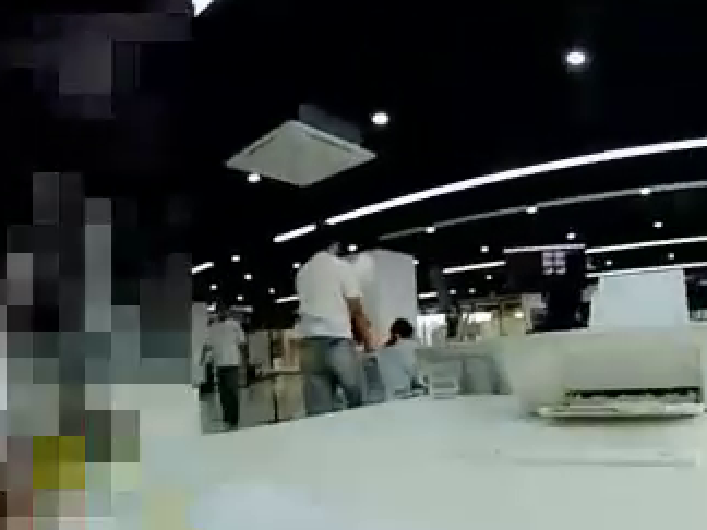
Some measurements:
What's the distance from my viewpoint to pixel (284,162)? (in feet)
Answer:
12.3
Tell me: pixel (546,278) or pixel (142,485), which is nearer the camera?
Answer:
pixel (142,485)
please estimate depth for pixel (114,480)
(in feet)
Answer:
1.5
Is pixel (616,184) set back farther from the camera than pixel (531,273)? Reply YES or NO.
Answer:
YES
Please report the distance between the lens and pixel (341,520). (in feet)
Answer:
1.1
